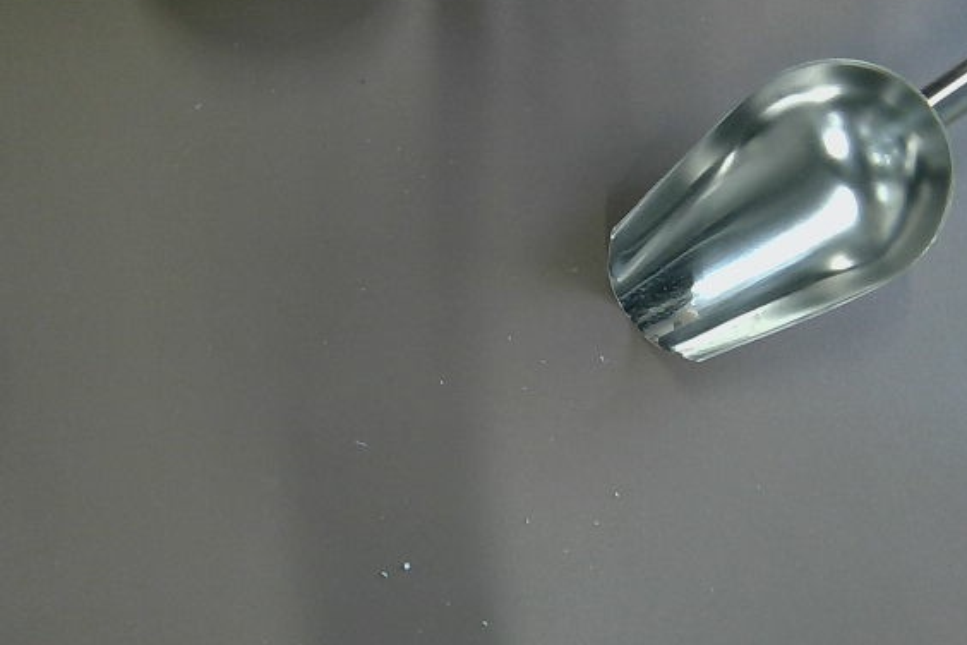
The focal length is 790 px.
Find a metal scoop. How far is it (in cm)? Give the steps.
Position in the image: (782, 211)
Edges: (802, 65), (933, 240)
Apparent size = sqrt((933 - 802)^2 + (240 - 65)^2) = 219 px
Actual size: about 9.1 cm
Distance from the camera = focal length * actual size / apparent size = 790 * 9.1 / 219 = 32.8 cm
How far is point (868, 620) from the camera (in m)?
0.36
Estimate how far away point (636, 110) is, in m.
0.37
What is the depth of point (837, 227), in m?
0.34
